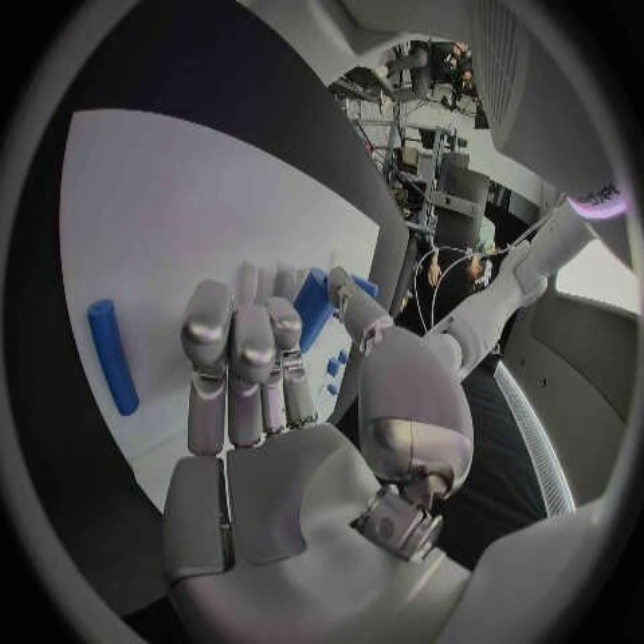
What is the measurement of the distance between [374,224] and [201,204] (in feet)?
0.96

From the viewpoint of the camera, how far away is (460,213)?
0.91 metres

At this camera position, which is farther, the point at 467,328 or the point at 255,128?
the point at 467,328

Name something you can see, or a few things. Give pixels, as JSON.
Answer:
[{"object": "blue block", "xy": [311, 306]}]

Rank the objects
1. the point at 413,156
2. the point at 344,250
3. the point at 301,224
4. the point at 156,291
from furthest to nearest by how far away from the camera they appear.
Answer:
1. the point at 413,156
2. the point at 344,250
3. the point at 301,224
4. the point at 156,291

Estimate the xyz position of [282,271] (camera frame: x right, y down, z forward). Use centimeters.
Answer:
(-3.0, -3.4, 15.4)

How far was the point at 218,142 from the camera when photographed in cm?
7.6

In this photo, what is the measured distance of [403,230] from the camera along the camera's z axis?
513mm

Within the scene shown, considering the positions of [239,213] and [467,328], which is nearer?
[239,213]

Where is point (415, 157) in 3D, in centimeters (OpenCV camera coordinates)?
(73.5, -98.3, 103.6)

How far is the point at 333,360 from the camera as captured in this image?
307 millimetres

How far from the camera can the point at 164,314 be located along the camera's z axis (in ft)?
0.27

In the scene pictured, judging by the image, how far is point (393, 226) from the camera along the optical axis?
1.365 ft

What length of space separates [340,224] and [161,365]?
8.22 inches

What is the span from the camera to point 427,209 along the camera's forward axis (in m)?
1.03

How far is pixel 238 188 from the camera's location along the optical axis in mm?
98

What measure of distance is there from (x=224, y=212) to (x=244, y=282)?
43 mm

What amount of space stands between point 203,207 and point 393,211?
41.9 centimetres
